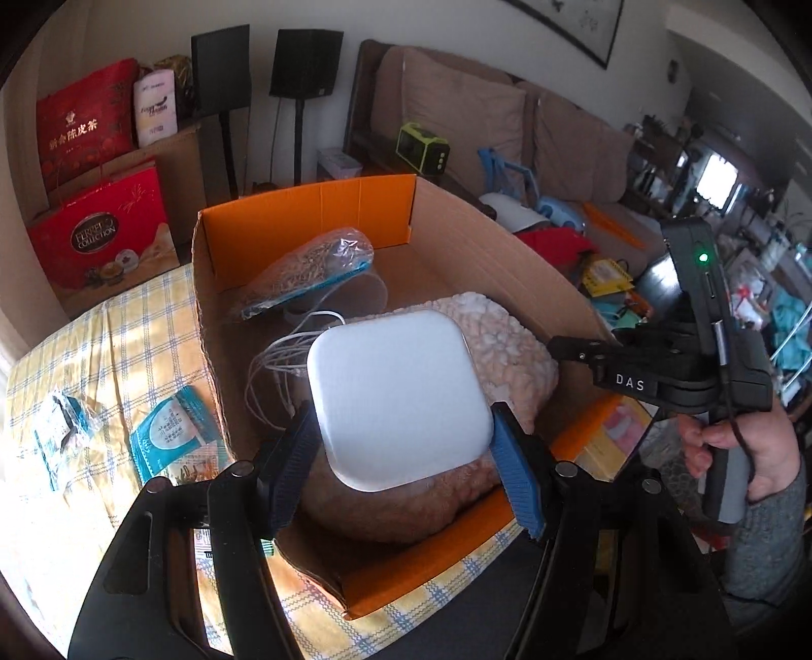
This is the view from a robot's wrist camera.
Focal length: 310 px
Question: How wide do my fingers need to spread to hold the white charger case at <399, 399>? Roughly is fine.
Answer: About 0.06 metres

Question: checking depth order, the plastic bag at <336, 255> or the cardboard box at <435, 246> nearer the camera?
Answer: The plastic bag

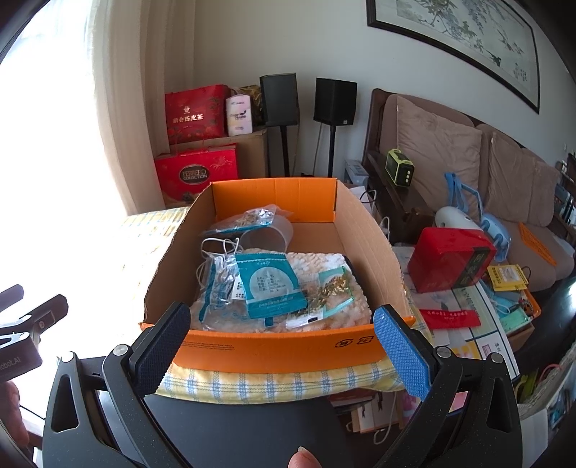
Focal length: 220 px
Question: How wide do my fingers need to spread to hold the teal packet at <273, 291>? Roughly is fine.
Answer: About 0.06 metres

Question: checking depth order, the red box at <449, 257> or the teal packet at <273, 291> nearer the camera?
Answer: The teal packet

